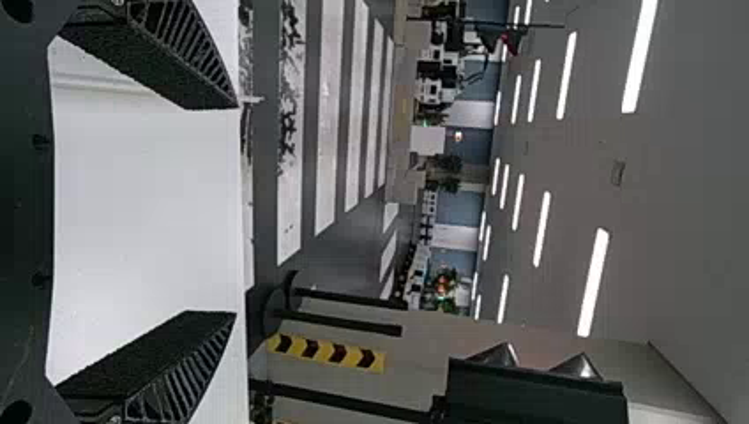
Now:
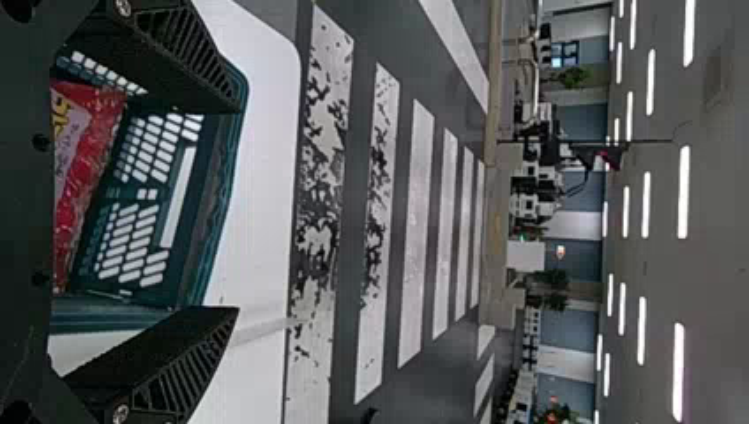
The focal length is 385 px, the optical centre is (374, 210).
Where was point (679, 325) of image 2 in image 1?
[547, 194]
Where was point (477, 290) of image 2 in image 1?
[384, 171]
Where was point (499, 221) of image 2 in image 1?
[405, 104]
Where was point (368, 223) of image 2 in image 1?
[281, 86]
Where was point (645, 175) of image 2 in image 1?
[536, 63]
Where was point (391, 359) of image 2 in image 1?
[308, 226]
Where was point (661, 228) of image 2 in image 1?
[544, 112]
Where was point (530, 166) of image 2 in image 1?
[436, 50]
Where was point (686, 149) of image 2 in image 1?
[574, 35]
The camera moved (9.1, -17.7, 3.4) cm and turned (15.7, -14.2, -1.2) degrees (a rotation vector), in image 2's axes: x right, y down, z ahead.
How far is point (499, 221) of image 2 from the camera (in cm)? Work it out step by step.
Same point in image 1: (405, 104)
Lens distortion: small
With the camera's turn undone = (405, 104) rotated by (-15.7, 14.2, 1.2) degrees = (504, 212)
Parallax in y = 212 - 221 = -9 px, too small to triangulate
Depth by eye ≈ 709.3 cm
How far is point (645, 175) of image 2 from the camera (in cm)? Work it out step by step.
Same point in image 1: (536, 63)
Lens distortion: small
With the camera's turn undone = (536, 63) rotated by (-15.7, 14.2, 1.2) degrees = (650, 168)
Parallax in y = 168 - 175 = -7 px, too small to triangulate
Depth by eye ≈ 741.8 cm
